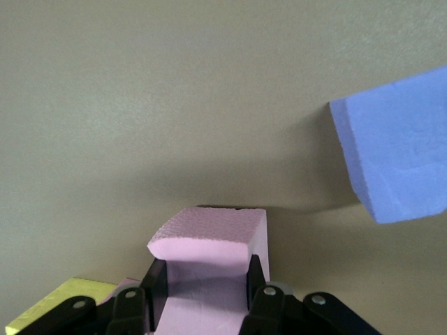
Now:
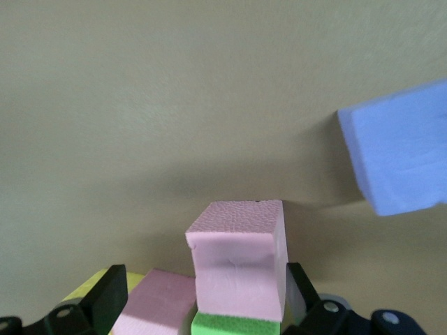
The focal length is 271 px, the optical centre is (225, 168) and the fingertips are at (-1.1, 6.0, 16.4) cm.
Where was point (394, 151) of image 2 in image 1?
[395, 147]
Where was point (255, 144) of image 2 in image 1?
[238, 140]
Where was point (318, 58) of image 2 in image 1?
[307, 42]
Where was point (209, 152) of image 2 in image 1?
[186, 149]
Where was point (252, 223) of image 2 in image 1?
[226, 231]
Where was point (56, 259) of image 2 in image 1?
[21, 267]
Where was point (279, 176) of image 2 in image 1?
[263, 176]
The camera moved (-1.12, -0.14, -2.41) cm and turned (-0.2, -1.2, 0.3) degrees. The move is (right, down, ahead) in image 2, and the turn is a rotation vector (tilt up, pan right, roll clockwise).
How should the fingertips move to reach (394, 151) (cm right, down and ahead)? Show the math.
In image 1: (395, 147)
Lens distortion: small
With the camera's turn undone = (395, 147) rotated by (0.2, 1.2, -0.3) degrees = (403, 145)
Shift in x = 403 - 394 = 9 px, too small to triangulate
Estimated depth ≈ 13.3 cm
Right of the camera = (x - centre x) · depth / focal length = (394 - 225) · 13.3 / 271 = 8.3 cm
Down from the camera = (y - centre y) · depth / focal length = (151 - 168) · 13.3 / 271 = -0.8 cm
Offset = (right, down, depth) - fingertips = (8.3, -0.8, 13.3) - (-1.1, 6.0, 16.4) = (9.4, -6.8, -3.1) cm
If I closed now, would that point be between the fingertips? no
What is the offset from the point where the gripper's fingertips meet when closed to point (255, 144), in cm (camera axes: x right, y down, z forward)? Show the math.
In image 1: (238, 140)
Lens distortion: small, but the point shifts too little to triangulate reliably
Estimated depth ≈ 21.1 cm
Right of the camera = (x - centre x) · depth / focal length = (255 - 225) · 21.1 / 271 = 2.3 cm
Down from the camera = (y - centre y) · depth / focal length = (144 - 168) · 21.1 / 271 = -1.9 cm
Offset = (right, down, depth) - fingertips = (2.3, -1.9, 21.1) - (-1.1, 6.0, 16.4) = (3.4, -7.9, 4.7) cm
If I closed now, would that point be between the fingertips? no
